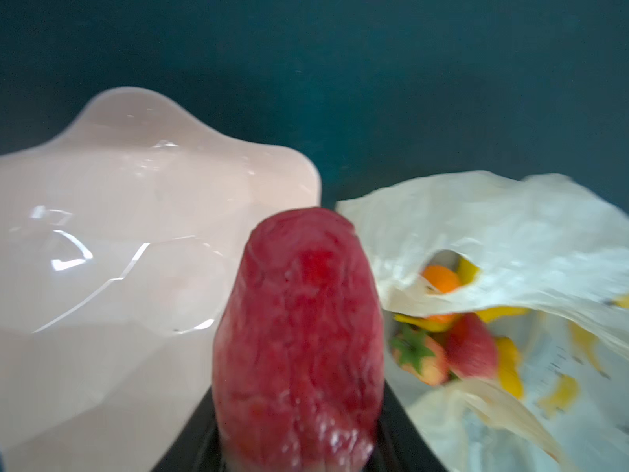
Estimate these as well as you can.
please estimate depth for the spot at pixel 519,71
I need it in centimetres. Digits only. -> 32.8
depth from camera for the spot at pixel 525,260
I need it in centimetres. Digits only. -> 19.6
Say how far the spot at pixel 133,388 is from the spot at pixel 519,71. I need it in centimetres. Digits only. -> 50.0
